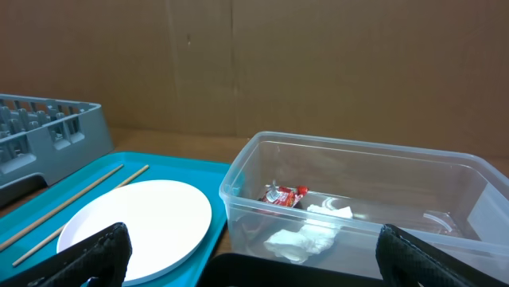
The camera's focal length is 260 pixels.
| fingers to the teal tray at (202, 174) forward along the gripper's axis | 13.4 in |
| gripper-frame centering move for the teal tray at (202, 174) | left 3.7 in, down 7.2 in |
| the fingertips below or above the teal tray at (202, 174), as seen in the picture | below |
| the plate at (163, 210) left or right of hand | left |
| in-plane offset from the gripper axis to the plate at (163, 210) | left 5.2 in, down 6.9 in |
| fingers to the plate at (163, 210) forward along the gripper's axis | 9.0 in |
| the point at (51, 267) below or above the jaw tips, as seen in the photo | below |
